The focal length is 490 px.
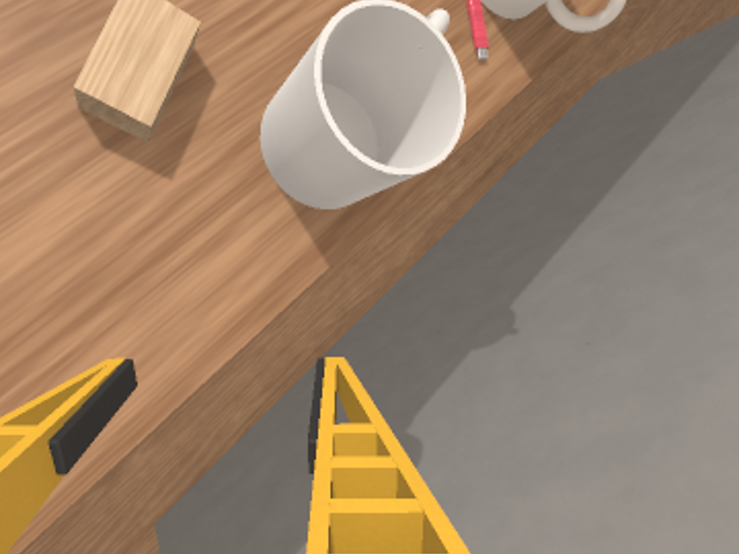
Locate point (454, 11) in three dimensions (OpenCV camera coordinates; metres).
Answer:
(0.057, -0.182, 0.351)

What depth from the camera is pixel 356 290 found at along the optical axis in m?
1.267

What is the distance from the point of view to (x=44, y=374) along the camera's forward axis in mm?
221

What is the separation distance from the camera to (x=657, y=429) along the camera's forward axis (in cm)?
48.3

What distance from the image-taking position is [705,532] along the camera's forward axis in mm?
384

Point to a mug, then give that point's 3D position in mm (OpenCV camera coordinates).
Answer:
(372, 101), at (0, -104, 297)

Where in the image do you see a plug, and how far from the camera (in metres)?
(477, 23), 0.352 metres

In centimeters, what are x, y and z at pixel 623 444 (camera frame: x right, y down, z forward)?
(24.8, 16.9, 49.2)

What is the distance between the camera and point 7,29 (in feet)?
0.734

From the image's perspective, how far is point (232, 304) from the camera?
10.46 inches

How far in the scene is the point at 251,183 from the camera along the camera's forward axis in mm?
275

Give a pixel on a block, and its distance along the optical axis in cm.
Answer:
(136,62), 22.7 cm

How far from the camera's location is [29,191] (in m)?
0.224
